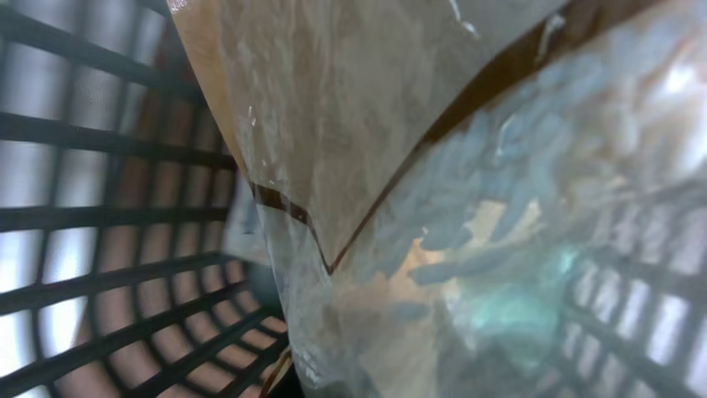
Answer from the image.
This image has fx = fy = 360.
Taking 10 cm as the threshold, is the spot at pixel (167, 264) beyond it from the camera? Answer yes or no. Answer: yes
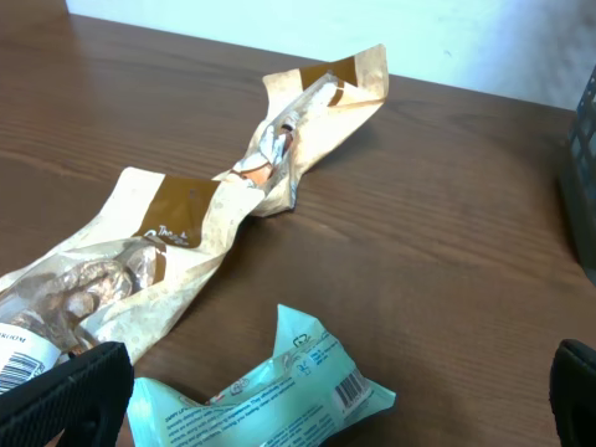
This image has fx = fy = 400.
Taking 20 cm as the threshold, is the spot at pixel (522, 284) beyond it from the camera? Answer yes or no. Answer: yes
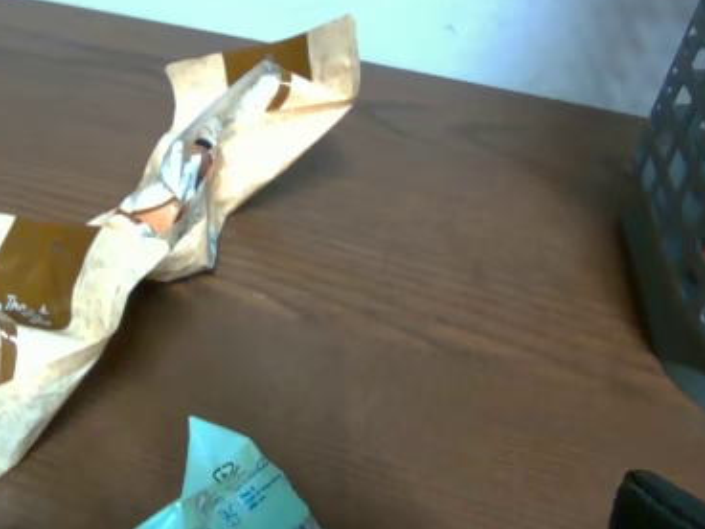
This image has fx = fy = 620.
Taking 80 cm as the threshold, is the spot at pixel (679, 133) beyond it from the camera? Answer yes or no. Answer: no
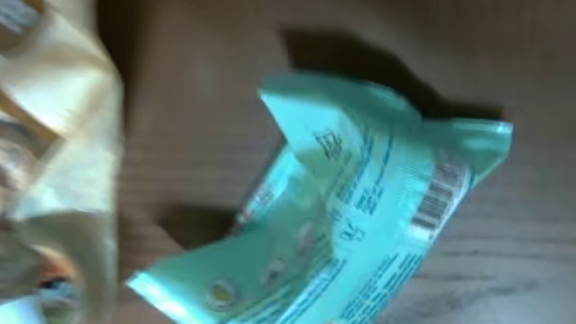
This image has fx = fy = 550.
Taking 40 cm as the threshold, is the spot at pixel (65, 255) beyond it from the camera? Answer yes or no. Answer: no
